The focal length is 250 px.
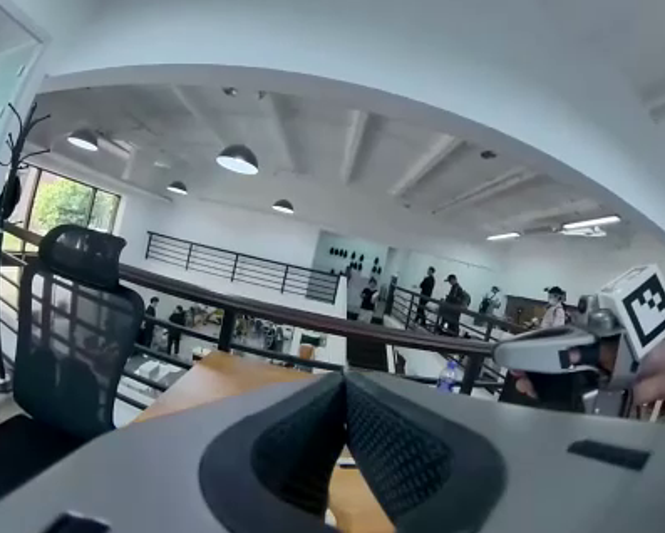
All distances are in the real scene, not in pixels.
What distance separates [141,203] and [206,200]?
2178mm

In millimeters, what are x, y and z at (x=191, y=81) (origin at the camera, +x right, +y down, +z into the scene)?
(-935, -1196, 1303)

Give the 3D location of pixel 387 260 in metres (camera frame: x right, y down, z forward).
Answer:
(1.632, -0.170, 7.330)

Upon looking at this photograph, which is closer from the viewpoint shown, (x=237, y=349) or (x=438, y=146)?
(x=237, y=349)

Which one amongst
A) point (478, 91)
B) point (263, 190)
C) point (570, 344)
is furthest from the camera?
point (263, 190)

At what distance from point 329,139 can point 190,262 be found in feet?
17.298

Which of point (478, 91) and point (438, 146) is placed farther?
point (438, 146)

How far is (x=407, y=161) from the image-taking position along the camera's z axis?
17.568 ft

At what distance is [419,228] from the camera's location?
23.156 ft

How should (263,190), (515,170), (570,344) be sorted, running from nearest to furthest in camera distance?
(570,344) < (515,170) < (263,190)

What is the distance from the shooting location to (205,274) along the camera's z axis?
6.948 metres

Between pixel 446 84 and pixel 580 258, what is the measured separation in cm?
705.6

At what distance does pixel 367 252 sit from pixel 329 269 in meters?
1.217

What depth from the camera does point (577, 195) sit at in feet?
13.131

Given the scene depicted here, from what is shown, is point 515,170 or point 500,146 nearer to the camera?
point 500,146

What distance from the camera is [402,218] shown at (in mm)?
7023

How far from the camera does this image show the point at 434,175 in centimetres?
546.4

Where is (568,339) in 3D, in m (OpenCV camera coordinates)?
(0.229, 0.074, 0.186)

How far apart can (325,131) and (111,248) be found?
16.381ft

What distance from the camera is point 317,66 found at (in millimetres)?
1157

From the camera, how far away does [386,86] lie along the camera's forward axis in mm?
1171

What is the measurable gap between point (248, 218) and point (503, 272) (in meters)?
8.003

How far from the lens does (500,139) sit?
128.1 cm
